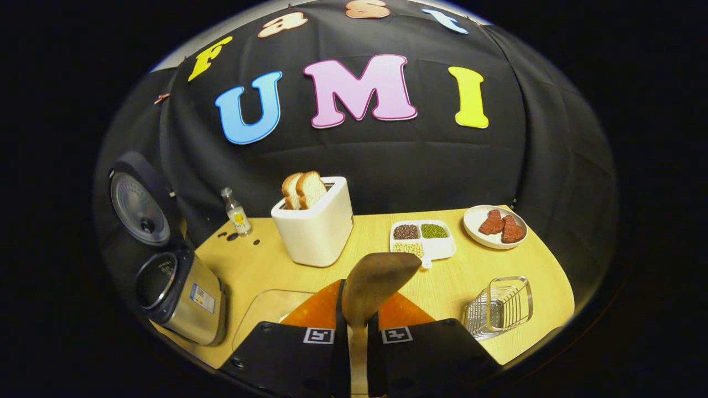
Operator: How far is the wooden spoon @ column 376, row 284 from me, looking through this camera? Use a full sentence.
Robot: Looking through the camera, the wooden spoon @ column 376, row 284 is about 7.2 centimetres away.
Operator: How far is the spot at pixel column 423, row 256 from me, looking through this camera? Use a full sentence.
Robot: Looking through the camera, the spot at pixel column 423, row 256 is about 35.1 centimetres away.
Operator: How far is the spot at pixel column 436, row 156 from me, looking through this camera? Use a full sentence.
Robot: Looking through the camera, the spot at pixel column 436, row 156 is about 57.6 centimetres away.
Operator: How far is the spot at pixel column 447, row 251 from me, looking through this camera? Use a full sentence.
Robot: Looking through the camera, the spot at pixel column 447, row 251 is about 35.3 centimetres away.
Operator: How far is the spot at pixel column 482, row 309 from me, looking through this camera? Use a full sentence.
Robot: Looking through the camera, the spot at pixel column 482, row 309 is about 15.5 centimetres away.
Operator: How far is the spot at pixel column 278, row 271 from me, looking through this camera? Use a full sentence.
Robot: Looking through the camera, the spot at pixel column 278, row 271 is about 37.6 centimetres away.
